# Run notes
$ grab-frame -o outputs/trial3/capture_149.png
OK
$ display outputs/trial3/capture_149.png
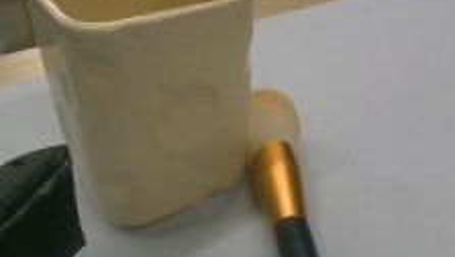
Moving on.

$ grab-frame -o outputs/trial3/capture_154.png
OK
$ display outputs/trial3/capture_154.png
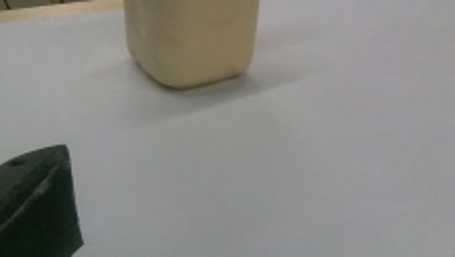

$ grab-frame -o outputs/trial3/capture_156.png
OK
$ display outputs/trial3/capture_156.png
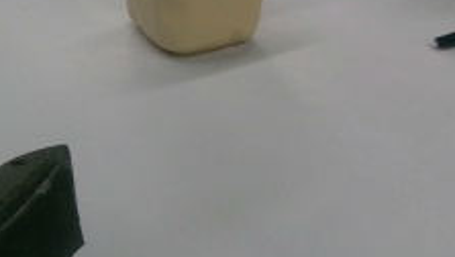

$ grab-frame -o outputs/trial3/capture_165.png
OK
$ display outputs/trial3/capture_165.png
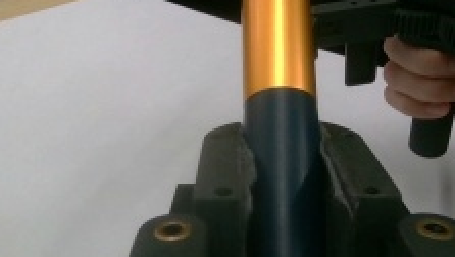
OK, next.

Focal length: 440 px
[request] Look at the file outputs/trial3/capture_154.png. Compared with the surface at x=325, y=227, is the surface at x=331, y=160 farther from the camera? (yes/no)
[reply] Yes
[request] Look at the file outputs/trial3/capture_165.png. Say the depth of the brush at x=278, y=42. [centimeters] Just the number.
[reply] 9.1
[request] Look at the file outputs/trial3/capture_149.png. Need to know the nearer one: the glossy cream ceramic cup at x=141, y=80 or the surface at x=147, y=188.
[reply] glossy cream ceramic cup at x=141, y=80
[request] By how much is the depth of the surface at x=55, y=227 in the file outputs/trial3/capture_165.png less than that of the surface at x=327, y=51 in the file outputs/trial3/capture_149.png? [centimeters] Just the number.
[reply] 13.6
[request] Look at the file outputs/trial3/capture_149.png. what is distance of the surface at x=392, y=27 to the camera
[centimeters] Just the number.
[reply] 42.9
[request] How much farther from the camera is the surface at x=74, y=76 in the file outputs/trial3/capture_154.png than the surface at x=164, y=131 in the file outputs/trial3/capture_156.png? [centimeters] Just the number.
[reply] 9.1
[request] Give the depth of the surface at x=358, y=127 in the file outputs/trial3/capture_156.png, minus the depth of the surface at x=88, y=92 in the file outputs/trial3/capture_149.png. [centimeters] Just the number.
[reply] 8.7
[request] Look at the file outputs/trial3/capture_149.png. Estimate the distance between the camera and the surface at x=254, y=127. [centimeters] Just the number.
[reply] 24.2
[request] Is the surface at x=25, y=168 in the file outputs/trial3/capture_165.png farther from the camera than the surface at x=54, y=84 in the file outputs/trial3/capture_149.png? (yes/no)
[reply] Yes
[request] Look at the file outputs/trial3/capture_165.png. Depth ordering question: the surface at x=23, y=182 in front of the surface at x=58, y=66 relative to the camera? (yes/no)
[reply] Yes
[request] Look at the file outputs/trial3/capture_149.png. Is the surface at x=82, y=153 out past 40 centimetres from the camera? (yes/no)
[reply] No
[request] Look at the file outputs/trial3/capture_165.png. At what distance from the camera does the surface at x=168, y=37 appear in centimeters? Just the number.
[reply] 51.6
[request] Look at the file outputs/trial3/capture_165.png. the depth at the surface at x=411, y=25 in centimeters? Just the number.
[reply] 22.1
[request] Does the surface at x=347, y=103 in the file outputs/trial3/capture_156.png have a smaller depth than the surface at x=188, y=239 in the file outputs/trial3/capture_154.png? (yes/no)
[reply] No
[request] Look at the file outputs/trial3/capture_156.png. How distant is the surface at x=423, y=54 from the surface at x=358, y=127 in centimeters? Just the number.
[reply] 12.7
